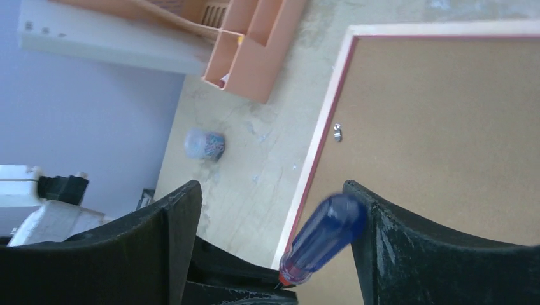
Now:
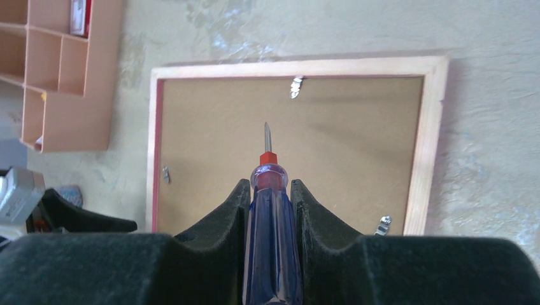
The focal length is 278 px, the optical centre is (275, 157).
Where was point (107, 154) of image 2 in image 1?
[264, 108]
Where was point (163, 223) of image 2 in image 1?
[320, 181]
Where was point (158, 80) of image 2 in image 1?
[354, 37]
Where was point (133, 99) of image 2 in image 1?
[309, 57]
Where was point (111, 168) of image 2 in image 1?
[265, 121]
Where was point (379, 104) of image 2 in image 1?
out of view
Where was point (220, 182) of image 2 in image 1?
[408, 147]
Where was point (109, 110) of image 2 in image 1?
[278, 67]
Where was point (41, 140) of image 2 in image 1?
[225, 78]
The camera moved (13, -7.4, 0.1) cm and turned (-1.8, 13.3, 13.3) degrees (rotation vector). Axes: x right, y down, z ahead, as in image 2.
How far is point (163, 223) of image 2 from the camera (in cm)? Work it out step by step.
Same point in image 1: (320, 181)
Lens distortion: small
With the camera's turn undone = (320, 181) rotated by (1.8, -13.3, -13.3) degrees = (259, 169)
Shift in x = 259 - 163 = 96 px
Pixels from centre = 259 - 275 = -16 px
Depth = (focal length * move right - pixels from centre * move ahead) / shift = (278 * 13 - (-16) * 0.1) / 96 = (3614 - (-1.6)) / 96 = 3615.6 / 96 = 37.7 cm
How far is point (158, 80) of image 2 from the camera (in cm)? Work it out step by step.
Same point in image 1: (354, 37)
Lens distortion: small
With the camera's turn undone = (354, 37) rotated by (1.8, -13.3, -13.3) degrees = (259, 22)
Shift in x = 259 - 158 = 101 px
Pixels from centre = 259 - 275 = -16 px
Depth = (focal length * move right - pixels from centre * move ahead) / shift = (278 * 13 - (-16) * 0.1) / 101 = (3614 - (-1.6)) / 101 = 3615.6 / 101 = 35.8 cm
